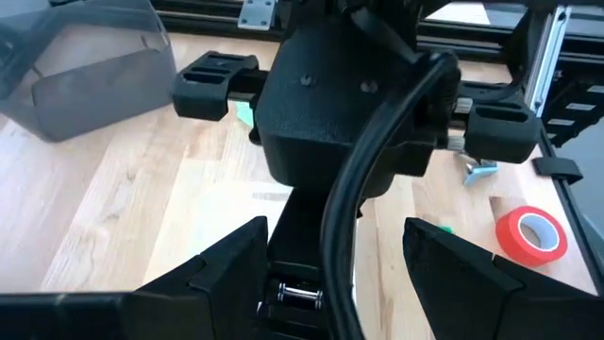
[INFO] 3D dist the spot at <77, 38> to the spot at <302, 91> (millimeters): 449
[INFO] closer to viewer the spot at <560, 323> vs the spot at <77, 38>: spot at <560, 323>
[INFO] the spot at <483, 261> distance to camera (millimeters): 71
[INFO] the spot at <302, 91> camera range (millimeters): 106
